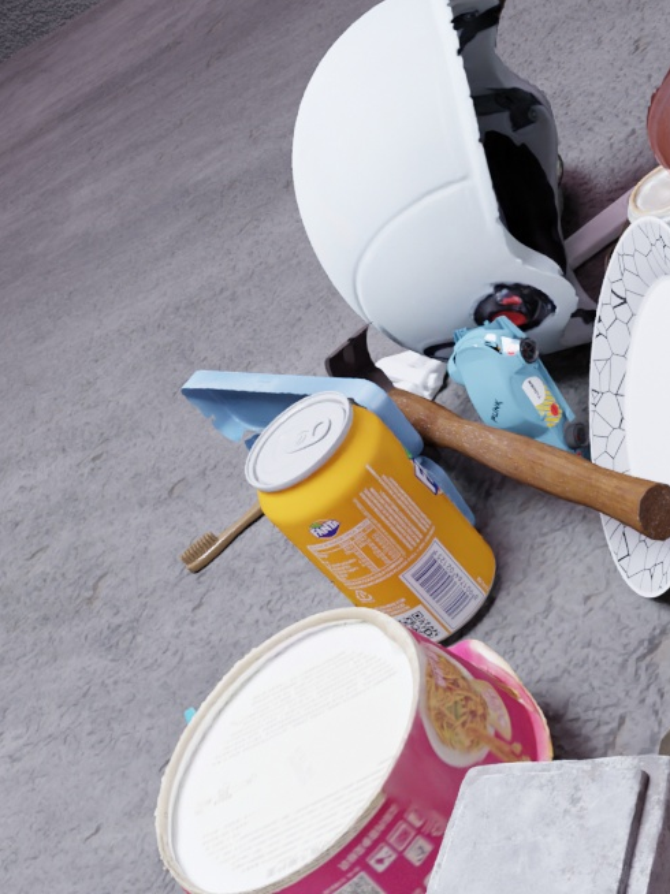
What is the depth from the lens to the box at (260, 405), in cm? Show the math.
Edge pixels: (181, 392), (457, 488)
True size across the line of sight ≈ 18.5 cm
Size in the image = √((457 - 181)² + (488 - 392)²) = 292 px
Focal length ≈ 1250 px
Distance from the camera = focal length × true size / size in the image = 1250 × 18.5 / 292 = 79.2 cm
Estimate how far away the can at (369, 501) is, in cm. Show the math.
Edge pixels: (277, 415), (467, 624)
True size across the line of sight ≈ 15.5 cm
Size in the image = √((467 - 277)² + (624 - 415)²) = 282 px
Distance from the camera = focal length × true size / size in the image = 1250 × 15.5 / 282 = 68.7 cm
